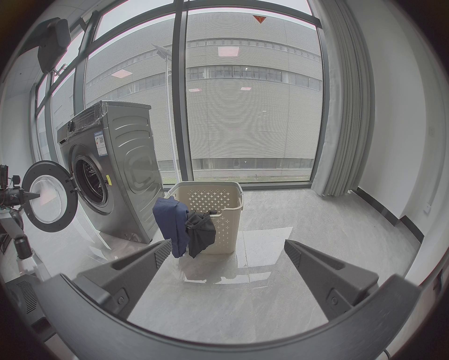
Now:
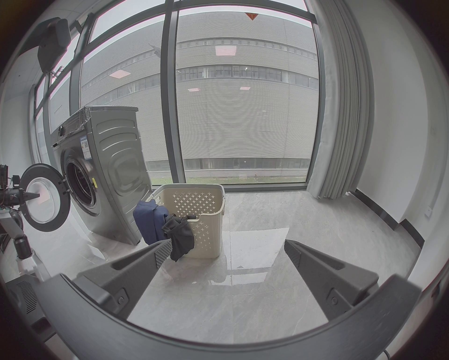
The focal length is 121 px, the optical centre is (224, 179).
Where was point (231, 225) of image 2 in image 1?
[243, 222]
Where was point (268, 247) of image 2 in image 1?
[279, 241]
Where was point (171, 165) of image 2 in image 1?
[180, 164]
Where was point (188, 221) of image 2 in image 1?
[210, 217]
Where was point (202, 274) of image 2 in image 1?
[219, 269]
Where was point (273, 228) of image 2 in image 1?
[282, 224]
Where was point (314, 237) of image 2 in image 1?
[321, 232]
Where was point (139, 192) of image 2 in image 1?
[151, 191]
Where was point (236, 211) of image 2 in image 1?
[246, 208]
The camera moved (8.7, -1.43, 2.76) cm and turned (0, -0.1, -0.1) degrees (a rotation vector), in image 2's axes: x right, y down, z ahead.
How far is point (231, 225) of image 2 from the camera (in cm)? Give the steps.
In image 1: (243, 222)
Lens distortion: small
With the camera's turn undone = (243, 222) rotated by (0, 0.1, 0.1) degrees = (243, 222)
Disparity in x = 243 - 231 = 12 px
Pixels from centre = 243 - 224 = 19 px
Depth = (focal length × move right - pixels from centre × move ahead) / disparity = (121 × 8.7 - 19 × 2.76) / 12 = (1052.7 - 52.44) / 12 = 1000.26 / 12 = 83.4 cm
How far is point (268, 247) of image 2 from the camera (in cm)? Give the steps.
In image 1: (279, 241)
Lens distortion: too large to triangulate
Depth by eye ≈ 65.8 cm
